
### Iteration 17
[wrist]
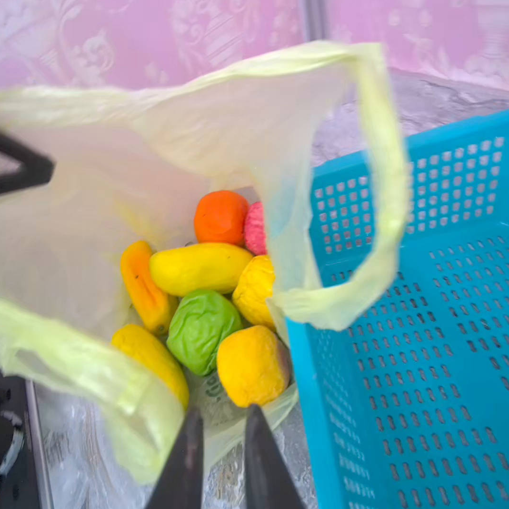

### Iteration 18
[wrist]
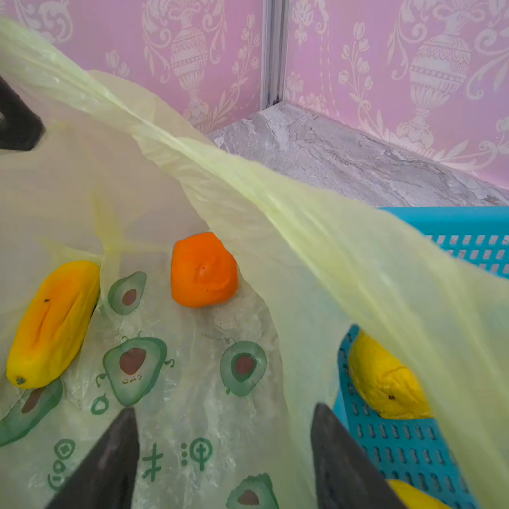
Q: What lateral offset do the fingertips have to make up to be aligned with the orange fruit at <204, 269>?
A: 0.013 meters to the left
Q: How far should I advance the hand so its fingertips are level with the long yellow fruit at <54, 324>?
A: 0.171 meters
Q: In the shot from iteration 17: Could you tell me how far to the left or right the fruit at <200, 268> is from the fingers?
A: 0.019 meters to the left
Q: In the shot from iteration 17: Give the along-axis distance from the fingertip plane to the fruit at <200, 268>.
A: 0.239 meters
